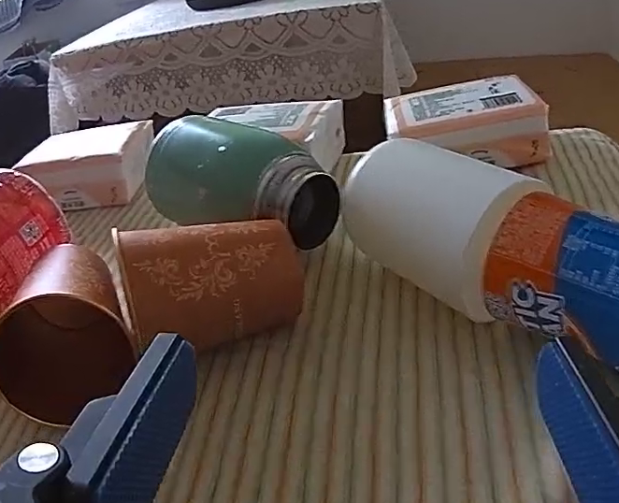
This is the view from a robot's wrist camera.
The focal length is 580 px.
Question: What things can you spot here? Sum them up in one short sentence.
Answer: I can see brown patterned cups, a green flask, a white container with an orange and blue label, a red item, tissue-style packs, a striped cloth and a lace-covered table.

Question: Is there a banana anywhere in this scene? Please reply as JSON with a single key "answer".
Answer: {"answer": "no"}

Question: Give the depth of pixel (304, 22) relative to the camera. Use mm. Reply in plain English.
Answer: Around 994 millimeters.

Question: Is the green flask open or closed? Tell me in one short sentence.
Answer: The green flask is open, with no lid on its mouth.

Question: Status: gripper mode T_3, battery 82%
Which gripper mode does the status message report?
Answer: T_3

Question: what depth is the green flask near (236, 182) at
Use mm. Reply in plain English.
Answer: It's about 318 millimeters away.

